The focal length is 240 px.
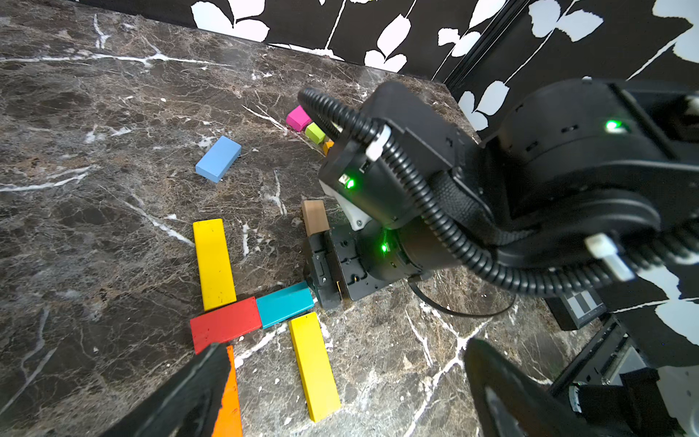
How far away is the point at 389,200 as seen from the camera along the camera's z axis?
0.143 metres

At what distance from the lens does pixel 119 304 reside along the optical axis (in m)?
0.223

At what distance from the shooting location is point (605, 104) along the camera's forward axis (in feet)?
0.318

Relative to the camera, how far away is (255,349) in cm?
25.0

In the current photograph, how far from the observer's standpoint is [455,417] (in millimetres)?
304

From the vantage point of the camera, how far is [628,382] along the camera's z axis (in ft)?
1.120

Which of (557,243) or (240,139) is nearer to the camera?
(557,243)

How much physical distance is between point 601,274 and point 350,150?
0.388ft

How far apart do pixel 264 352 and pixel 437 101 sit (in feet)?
2.374

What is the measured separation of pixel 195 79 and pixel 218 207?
21.4 cm

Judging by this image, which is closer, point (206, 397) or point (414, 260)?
point (206, 397)

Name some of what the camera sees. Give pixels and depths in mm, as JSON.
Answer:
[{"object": "orange block", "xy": [231, 408], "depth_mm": 213}, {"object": "building blocks", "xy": [235, 321], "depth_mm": 241}]

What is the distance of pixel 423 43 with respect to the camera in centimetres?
67.3

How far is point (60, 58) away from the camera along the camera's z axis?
0.305m

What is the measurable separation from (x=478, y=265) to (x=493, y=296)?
15.51 inches

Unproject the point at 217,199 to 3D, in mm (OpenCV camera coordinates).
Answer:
(-158, -15, 307)

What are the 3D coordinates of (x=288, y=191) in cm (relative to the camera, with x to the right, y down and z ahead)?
(-7.9, -2.8, 35.5)

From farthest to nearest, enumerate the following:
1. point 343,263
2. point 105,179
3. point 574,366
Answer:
point 574,366, point 105,179, point 343,263
